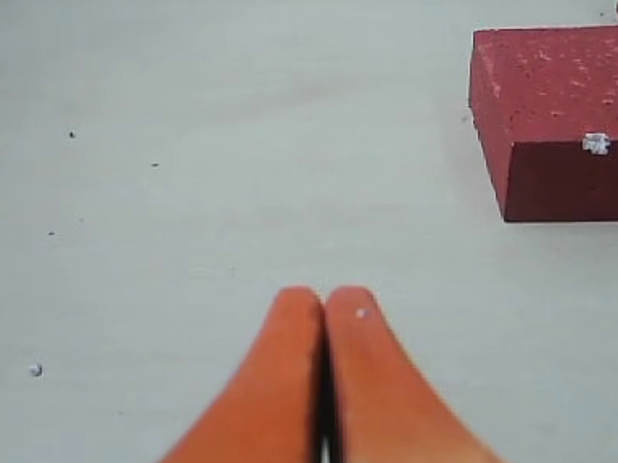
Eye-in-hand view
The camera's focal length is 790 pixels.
Q1. Based on this photo, what's the distance between the spot at pixel [607, 413] and the spot at pixel [399, 418]? (Unit: cm)
A1. roughly 25.8 centimetres

Q2. I want to know how far the spot at pixel [219, 36] is from the camera. (Unit: cm)
A2. It's roughly 57.3 centimetres from the lens.

Q3. Quick one: how much further out is the spot at pixel [50, 283] than the spot at pixel [261, 356]? (Unit: cm)
A3. 28.4 centimetres.

Q4. Say how much deeper the spot at pixel [607, 413] sits than the spot at pixel [369, 418]. (Unit: cm)
A4. Approximately 23.0 centimetres.

Q5. Camera-to-spot at pixel [238, 413] range? (Unit: cm)
A5. Looks like 8.4 centimetres.

Q6. The spot at pixel [399, 418] — depth? (Unit: cm)
A6. Maybe 8.3 centimetres.

